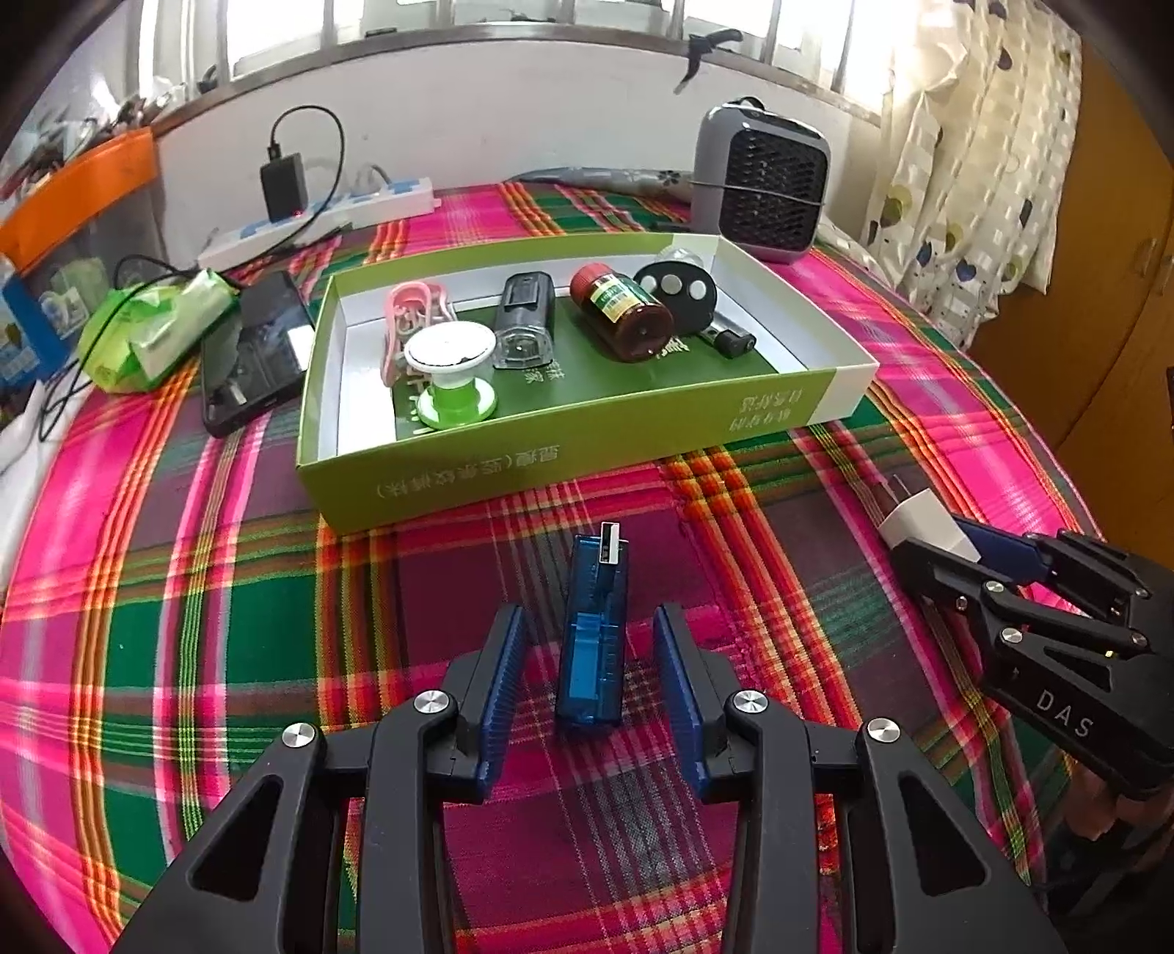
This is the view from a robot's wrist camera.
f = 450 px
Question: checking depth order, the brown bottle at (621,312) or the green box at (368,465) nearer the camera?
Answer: the green box

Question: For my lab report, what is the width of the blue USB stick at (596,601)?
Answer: about 0.6in

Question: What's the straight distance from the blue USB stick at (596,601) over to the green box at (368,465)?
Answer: about 3.0in

